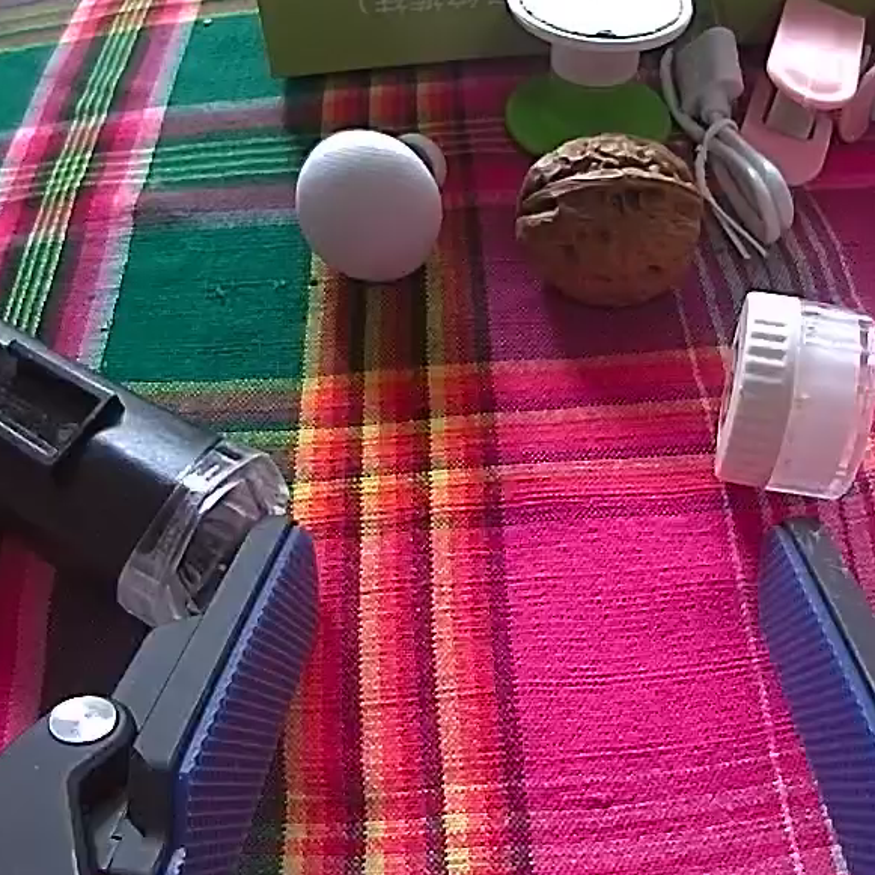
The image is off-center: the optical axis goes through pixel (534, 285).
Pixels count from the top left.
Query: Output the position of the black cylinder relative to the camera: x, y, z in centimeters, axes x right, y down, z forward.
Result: (-6.2, 2.0, 11.2)
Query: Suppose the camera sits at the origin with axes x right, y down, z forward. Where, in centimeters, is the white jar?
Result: (3.3, 1.1, 11.4)
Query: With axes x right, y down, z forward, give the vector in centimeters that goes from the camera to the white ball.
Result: (-2.7, -1.6, 14.5)
